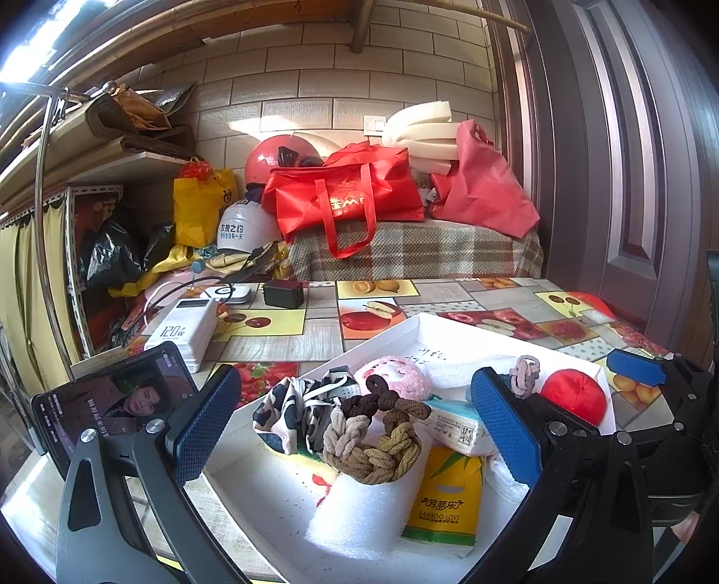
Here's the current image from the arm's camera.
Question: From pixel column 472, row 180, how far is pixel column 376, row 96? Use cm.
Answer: They're about 55 cm apart.

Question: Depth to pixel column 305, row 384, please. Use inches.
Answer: Approximately 7 in.

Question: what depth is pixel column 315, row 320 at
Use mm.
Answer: Around 419 mm.

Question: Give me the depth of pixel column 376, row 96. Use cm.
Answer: It's 86 cm away.

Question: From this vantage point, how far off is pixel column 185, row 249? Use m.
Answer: Somewhere near 0.74 m.

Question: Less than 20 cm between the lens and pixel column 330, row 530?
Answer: yes

